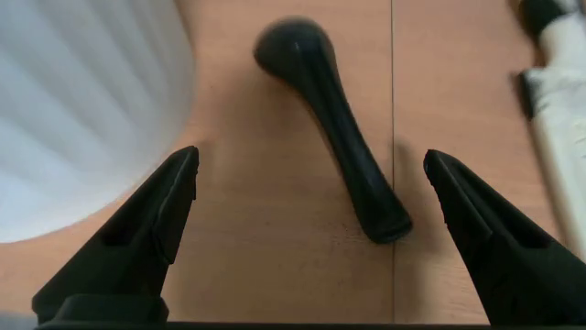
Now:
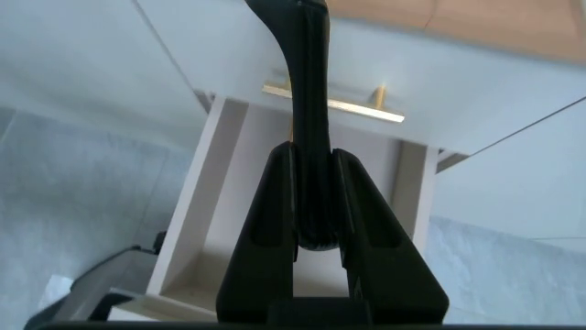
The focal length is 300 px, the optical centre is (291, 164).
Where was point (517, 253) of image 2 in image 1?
out of view
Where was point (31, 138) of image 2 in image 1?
out of view
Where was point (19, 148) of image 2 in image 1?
out of view
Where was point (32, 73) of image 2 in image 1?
out of view
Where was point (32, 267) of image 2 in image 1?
out of view
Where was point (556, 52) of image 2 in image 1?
out of view
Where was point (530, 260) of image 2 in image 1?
out of view
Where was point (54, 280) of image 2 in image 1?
out of view
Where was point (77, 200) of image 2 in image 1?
out of view
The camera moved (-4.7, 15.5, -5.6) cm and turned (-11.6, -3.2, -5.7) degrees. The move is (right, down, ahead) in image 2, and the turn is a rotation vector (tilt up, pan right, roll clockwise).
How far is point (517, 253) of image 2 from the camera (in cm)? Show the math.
In image 1: out of view, so can't triangulate
Depth by eye: about 91.5 cm
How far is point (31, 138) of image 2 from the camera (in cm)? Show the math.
In image 1: out of view, so can't triangulate
Depth by eye: about 103.5 cm
